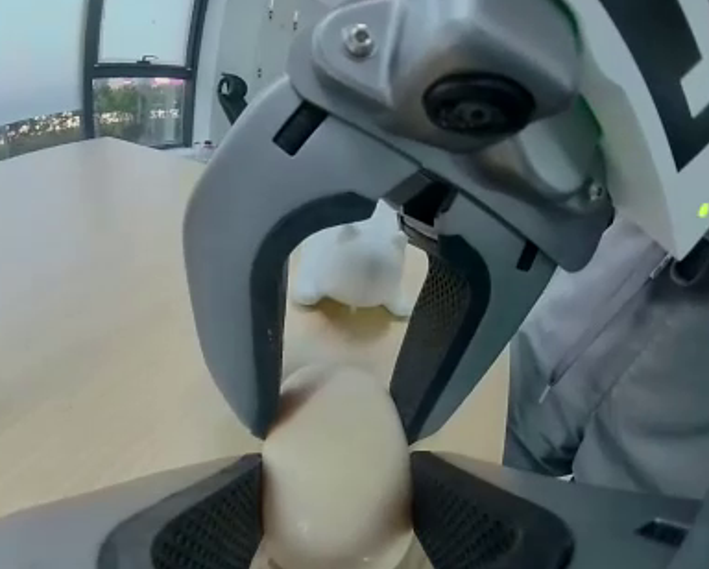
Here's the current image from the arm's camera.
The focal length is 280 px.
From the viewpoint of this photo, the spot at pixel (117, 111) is 1.57 metres away.
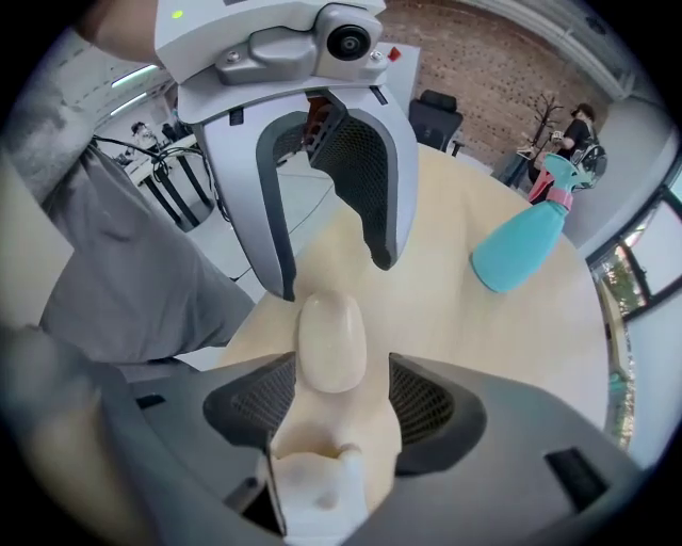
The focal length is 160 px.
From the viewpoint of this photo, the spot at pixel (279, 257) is 0.10 metres away.
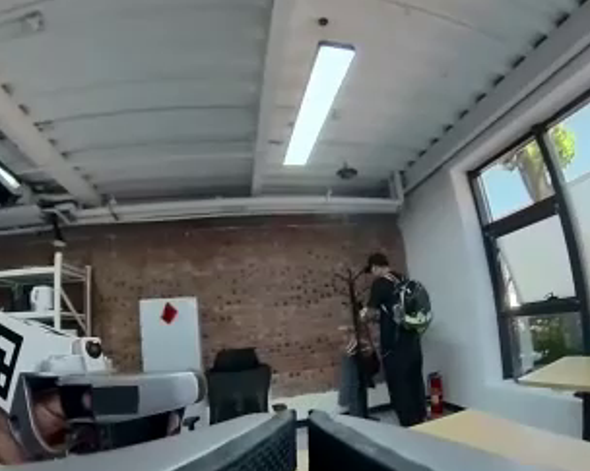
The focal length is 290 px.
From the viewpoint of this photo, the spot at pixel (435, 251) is 3.10 metres away.
